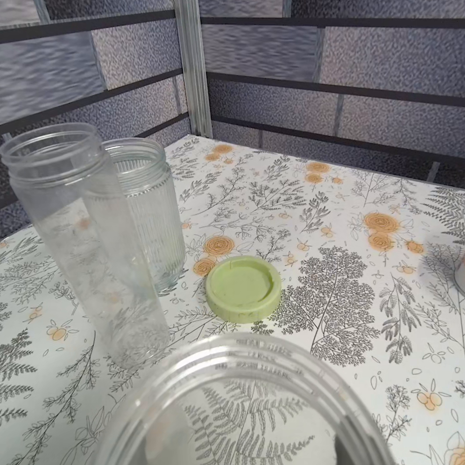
which way to nudge the arm for the jar seen at (136, 155), left or right Answer: left
Which way is the pale green lid from the fingertips, left or right, and how far (mm)? Just the number. Positive means right. Answer: 7
How far in the gripper's pointing direction does the jar seen at (136, 155) lie beyond the fingertips (mm)? Just the number. Answer: 232
Forward gap along the gripper's axis between gripper tips and the pale green lid (mm)? Just the number. Answer: 215
